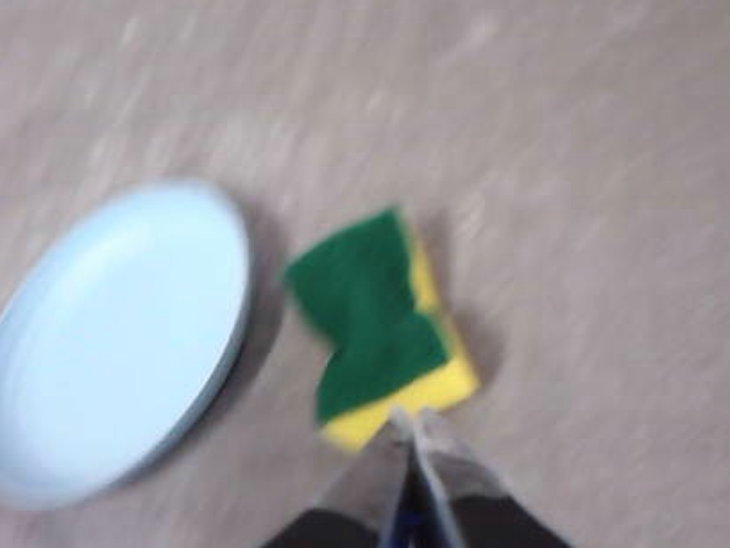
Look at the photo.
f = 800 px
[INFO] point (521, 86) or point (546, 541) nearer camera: point (546, 541)
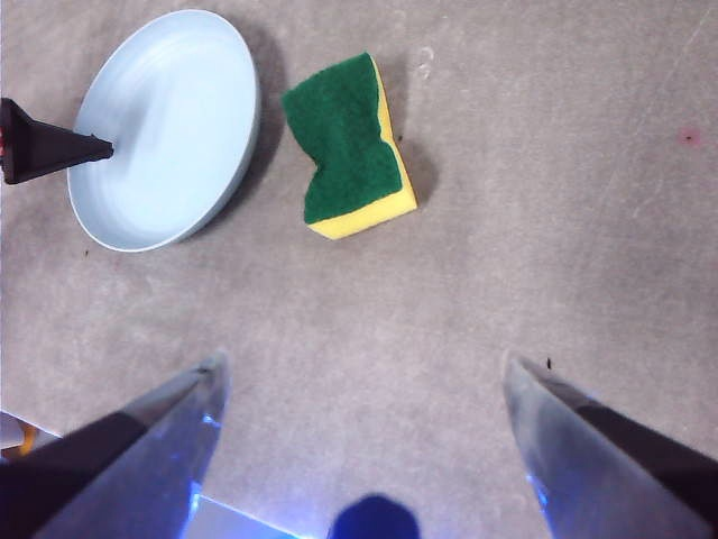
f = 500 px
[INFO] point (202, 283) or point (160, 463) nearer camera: point (160, 463)
